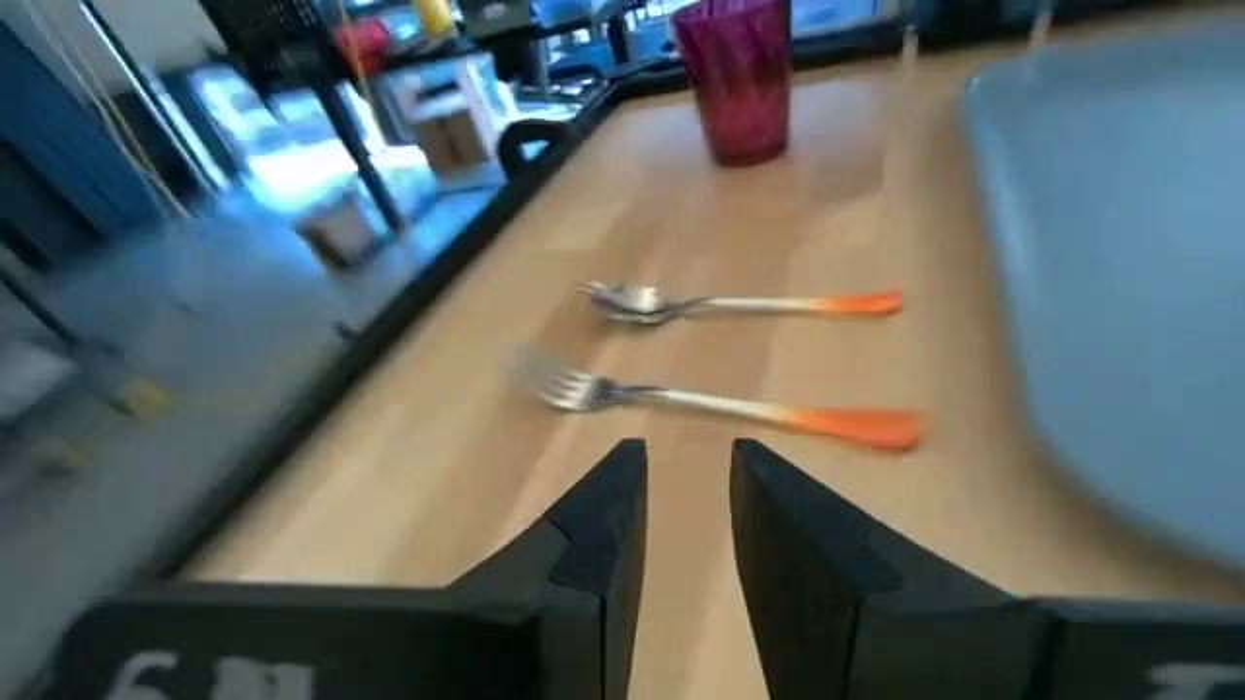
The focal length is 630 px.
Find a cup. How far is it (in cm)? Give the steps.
Position in the image: (732, 32)
Opposite edges: (691, 82), (788, 82)
Span in the image = 788 − 691 = 97 px
Physical span ≈ 7.0 cm
Distance from the camera = focal length × physical span / span in the image = 630 × 7.0 / 97 = 45.5 cm
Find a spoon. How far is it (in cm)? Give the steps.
Position in the image: (629, 302)
Opposite edges: (591, 301), (895, 311)
Span in the image = √((895 − 591)² + (311 − 301)²) = 304 px
Physical span ≈ 16.4 cm
Distance from the camera = focal length × physical span / span in the image = 630 × 16.4 / 304 = 34.0 cm
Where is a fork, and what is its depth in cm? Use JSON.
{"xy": [884, 428], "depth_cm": 25.0}
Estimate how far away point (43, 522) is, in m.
1.816
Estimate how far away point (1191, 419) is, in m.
0.221
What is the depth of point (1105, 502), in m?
0.201
